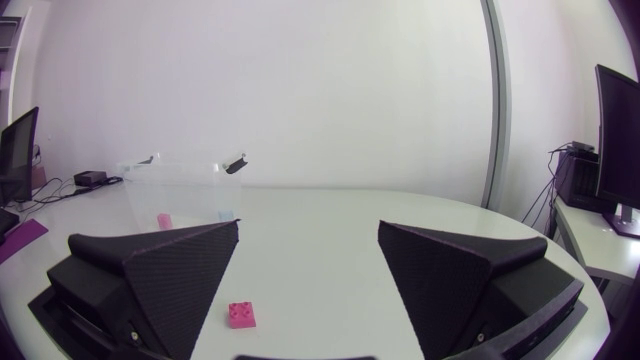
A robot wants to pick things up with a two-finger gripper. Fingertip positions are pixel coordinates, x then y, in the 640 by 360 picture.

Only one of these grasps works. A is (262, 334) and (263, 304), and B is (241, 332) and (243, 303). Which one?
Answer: B

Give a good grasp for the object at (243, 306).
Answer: [[223, 319], [262, 315]]

